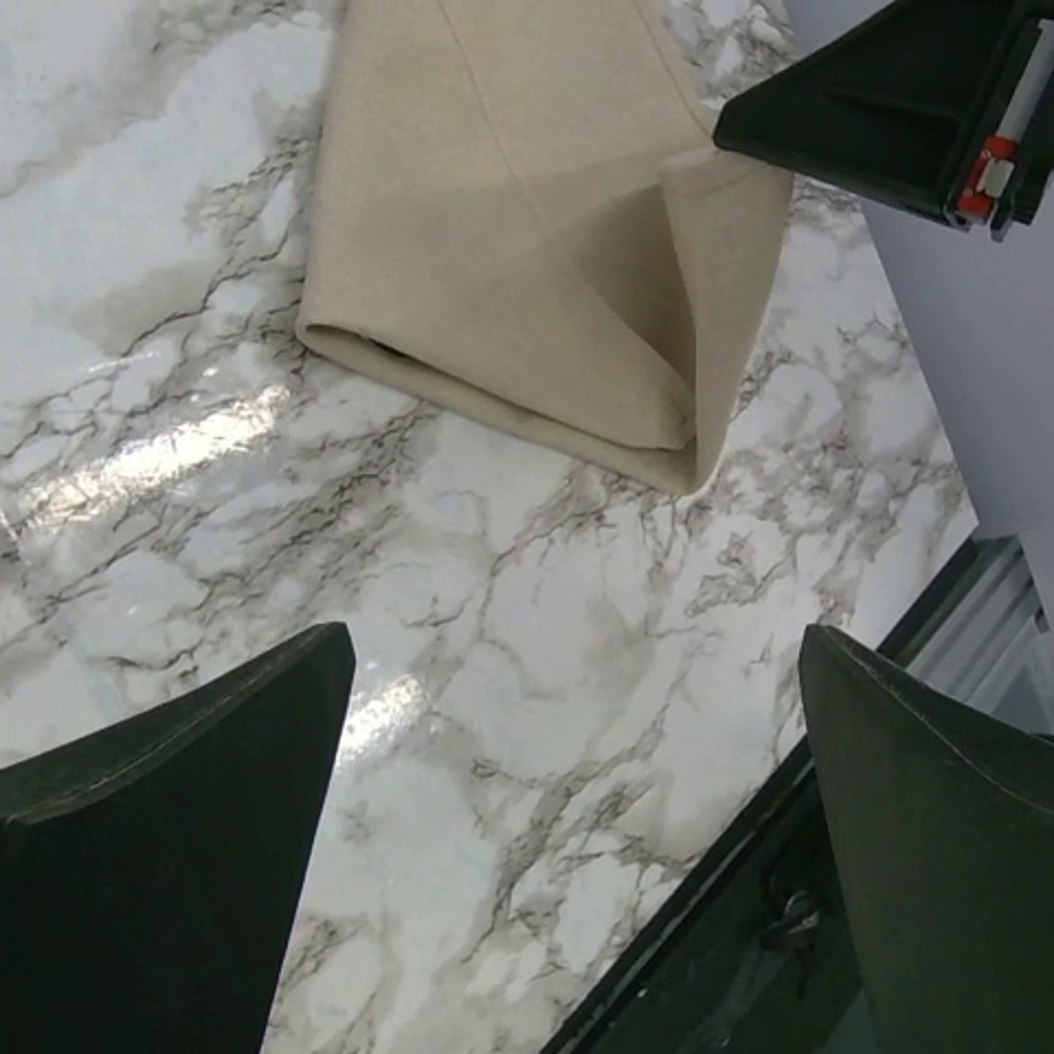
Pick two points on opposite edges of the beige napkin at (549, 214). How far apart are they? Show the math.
Actual size ≈ 19.1 cm
Edges: (320, 150), (771, 276)
Apparent size = sqrt((771 - 320)^2 + (276 - 150)^2) = 468 px
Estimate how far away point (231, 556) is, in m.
0.323
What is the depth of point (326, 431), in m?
0.353
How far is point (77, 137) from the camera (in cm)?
30.5
